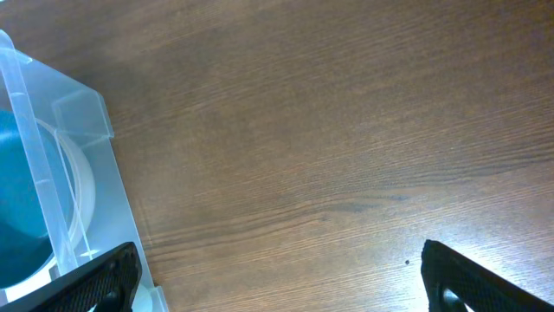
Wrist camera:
Operator: Can you tell me the distance from the gripper's fingers to the container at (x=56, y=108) in centimetres?
Robot: 31.2
